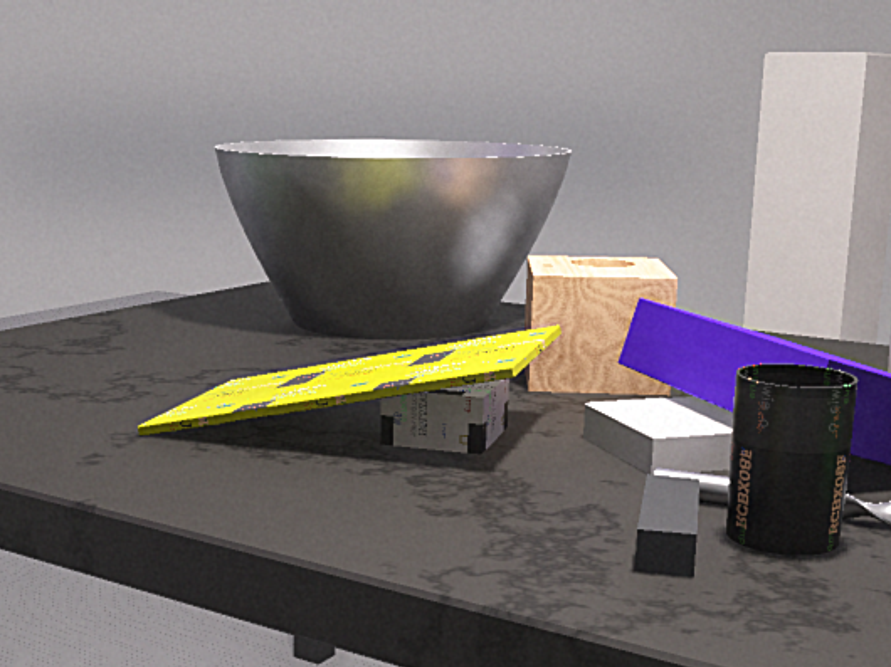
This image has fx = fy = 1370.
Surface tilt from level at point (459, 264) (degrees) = 64
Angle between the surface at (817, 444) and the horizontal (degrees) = 90
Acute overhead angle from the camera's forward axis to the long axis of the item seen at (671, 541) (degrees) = 10
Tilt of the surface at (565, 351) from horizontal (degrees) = 90
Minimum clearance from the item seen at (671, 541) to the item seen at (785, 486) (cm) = 1.1
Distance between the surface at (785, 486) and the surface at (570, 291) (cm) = 26.5
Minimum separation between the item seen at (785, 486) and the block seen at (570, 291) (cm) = 21.5
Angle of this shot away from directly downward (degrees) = 80
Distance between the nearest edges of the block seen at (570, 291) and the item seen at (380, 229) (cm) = 4.9
